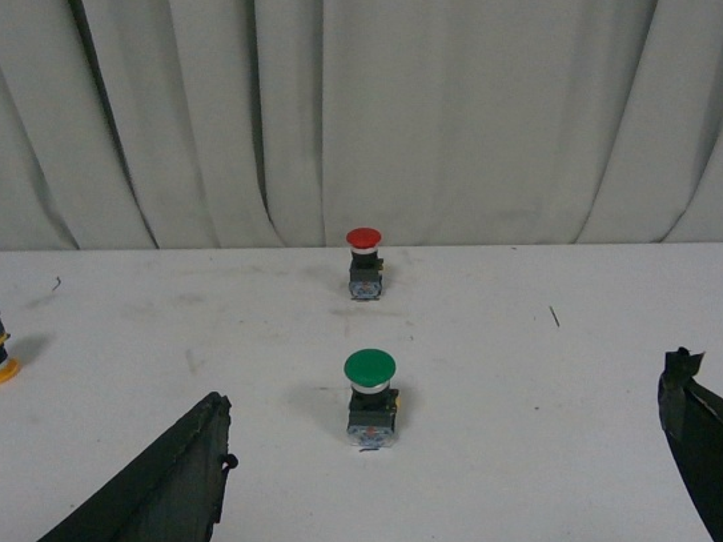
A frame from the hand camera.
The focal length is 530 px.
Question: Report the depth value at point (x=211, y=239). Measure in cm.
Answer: 70.5 centimetres

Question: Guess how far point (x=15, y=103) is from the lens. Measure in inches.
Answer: 23.4 inches

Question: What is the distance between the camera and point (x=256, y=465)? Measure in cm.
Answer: 40.6 centimetres

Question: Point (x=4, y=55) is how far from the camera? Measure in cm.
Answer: 56.5 centimetres

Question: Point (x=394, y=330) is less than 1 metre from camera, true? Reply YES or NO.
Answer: YES

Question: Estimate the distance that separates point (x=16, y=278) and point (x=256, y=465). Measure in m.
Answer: 0.454 metres

